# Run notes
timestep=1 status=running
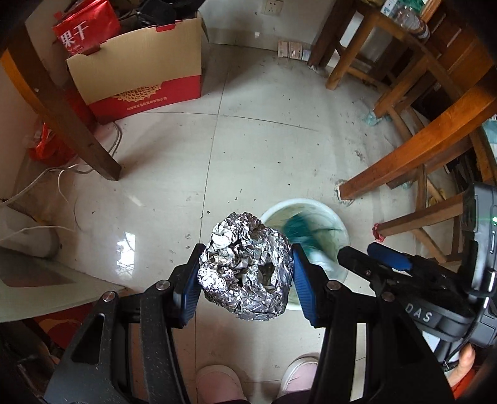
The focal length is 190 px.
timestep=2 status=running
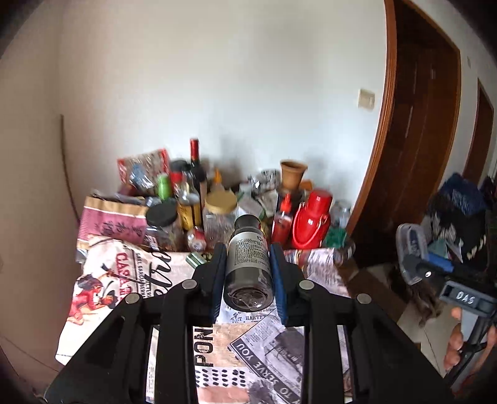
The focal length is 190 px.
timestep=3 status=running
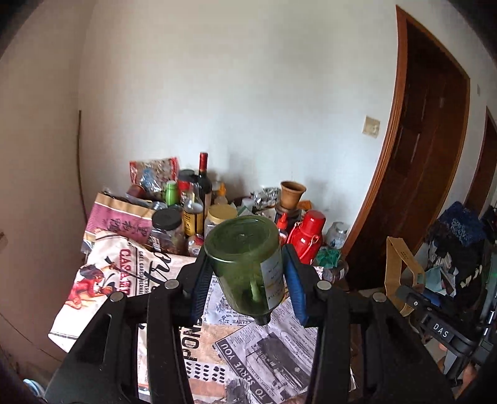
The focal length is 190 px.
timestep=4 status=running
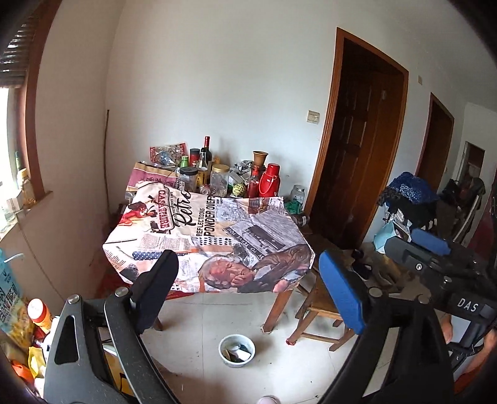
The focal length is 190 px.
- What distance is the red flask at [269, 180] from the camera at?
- It's 95.0 centimetres away.
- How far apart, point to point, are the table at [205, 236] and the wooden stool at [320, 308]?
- It comes to 60.4 centimetres.
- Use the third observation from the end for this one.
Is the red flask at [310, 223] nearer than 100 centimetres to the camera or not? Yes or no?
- yes
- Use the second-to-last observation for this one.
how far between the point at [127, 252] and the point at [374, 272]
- I get 197.2 centimetres.
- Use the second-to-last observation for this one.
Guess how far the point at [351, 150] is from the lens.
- Approximately 73.5 centimetres.
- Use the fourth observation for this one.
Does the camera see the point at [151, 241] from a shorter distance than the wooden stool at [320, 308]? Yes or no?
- yes
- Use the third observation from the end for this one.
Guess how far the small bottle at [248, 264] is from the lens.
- Approximately 10.0 centimetres.
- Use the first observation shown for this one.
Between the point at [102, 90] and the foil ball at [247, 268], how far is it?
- roughly 57.3 centimetres
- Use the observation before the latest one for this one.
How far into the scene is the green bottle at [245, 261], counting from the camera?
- Roughly 9.1 centimetres from the viewpoint.
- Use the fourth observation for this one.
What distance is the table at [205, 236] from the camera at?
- Roughly 67.4 centimetres from the viewpoint.
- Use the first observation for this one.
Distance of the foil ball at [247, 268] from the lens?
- Its depth is about 9.0 centimetres.
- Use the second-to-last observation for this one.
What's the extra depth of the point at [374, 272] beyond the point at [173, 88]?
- I'd say 89.1 centimetres.
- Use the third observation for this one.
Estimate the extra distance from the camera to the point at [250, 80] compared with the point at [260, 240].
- Approximately 50.0 centimetres.
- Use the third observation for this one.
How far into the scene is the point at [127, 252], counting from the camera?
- Maybe 46.0 centimetres.
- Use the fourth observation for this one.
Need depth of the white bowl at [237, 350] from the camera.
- Maybe 77.6 centimetres.
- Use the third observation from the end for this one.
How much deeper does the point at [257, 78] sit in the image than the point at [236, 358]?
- Estimated 28.4 centimetres.
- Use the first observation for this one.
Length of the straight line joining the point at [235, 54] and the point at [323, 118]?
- Estimated: 47.3 centimetres.
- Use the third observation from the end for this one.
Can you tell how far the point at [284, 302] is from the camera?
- I'd say 7.3 centimetres.
